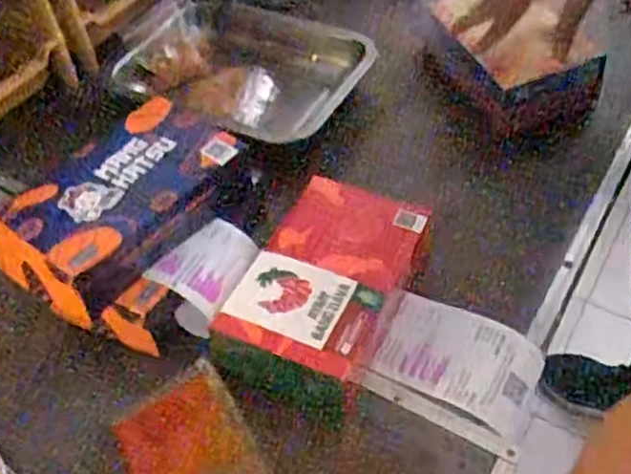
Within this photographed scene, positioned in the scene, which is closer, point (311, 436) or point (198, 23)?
point (311, 436)

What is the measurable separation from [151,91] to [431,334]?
423 mm

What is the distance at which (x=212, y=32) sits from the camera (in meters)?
0.830

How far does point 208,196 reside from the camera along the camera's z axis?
0.569m

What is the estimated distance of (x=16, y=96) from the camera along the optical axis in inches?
30.96

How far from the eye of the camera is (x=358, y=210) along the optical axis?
579mm

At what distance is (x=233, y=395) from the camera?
1.728 feet

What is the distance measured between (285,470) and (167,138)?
0.274 metres

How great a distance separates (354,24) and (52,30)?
12.93 inches

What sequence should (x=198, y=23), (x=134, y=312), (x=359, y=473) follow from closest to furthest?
(x=359, y=473), (x=134, y=312), (x=198, y=23)

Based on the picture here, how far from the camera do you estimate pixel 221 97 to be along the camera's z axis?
28.95 inches

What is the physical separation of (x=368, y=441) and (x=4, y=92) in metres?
0.550

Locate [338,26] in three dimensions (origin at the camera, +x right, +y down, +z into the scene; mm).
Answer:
(26, -236, 807)

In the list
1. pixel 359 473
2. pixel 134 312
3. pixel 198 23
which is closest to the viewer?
pixel 359 473

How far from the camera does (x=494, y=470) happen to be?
49.7cm

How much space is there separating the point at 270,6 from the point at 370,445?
55.3 centimetres

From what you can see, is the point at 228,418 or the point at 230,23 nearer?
the point at 228,418

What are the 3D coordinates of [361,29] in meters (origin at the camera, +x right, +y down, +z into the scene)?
(0.049, -0.224, 0.777)

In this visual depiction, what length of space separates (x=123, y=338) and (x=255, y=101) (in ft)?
1.021

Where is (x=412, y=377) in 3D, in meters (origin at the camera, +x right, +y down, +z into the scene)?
(0.074, 0.108, 0.549)

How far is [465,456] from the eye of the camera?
0.504 meters

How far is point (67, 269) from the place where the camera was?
503mm

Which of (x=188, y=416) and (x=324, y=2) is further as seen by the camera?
(x=324, y=2)
